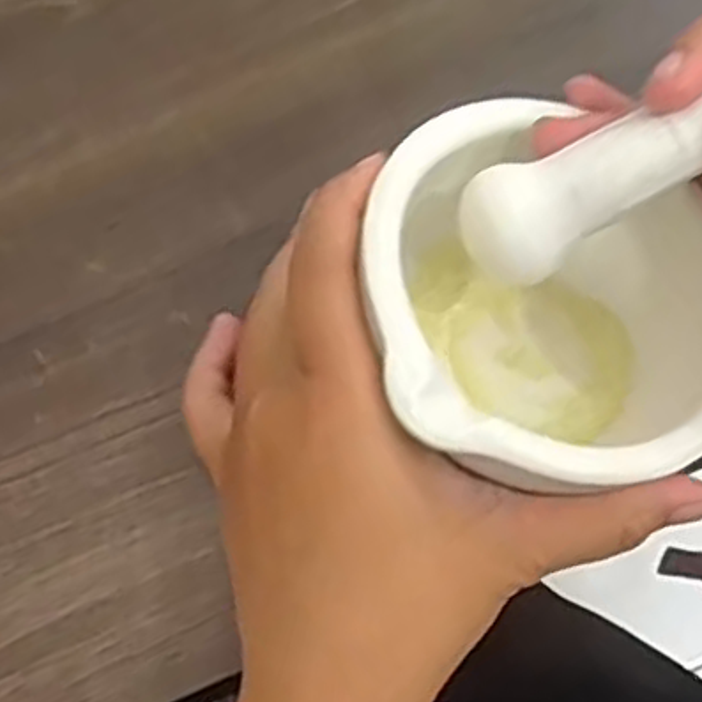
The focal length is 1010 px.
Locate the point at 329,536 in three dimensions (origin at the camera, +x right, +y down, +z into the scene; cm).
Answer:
(-0.5, 4.0, 21.3)

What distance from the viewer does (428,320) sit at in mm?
264

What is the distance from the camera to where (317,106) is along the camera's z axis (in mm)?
305

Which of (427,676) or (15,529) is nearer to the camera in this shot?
(427,676)

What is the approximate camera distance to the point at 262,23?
0.313 meters

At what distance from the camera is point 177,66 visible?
31.0 cm

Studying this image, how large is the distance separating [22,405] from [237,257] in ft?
0.239

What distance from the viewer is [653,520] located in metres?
0.223

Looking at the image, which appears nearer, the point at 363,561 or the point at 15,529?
the point at 363,561

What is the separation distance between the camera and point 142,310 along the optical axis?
0.942 ft

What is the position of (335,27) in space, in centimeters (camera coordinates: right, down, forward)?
(-0.5, -9.9, 31.4)

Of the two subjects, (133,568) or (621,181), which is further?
(133,568)

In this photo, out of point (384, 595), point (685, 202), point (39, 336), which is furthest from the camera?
point (39, 336)

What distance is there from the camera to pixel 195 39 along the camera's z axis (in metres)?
0.311

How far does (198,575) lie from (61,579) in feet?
0.118

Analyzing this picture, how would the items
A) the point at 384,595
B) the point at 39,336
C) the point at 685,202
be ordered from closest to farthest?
the point at 384,595 < the point at 685,202 < the point at 39,336

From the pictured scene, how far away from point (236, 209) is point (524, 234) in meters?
0.101

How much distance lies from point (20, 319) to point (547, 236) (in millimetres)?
150

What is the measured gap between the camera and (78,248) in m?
0.292

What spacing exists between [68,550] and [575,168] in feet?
0.527

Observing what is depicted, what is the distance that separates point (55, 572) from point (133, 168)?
0.119 m

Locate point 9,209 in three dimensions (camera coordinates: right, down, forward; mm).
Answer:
(-99, -41, 296)

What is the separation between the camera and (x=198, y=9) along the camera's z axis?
1.030 ft
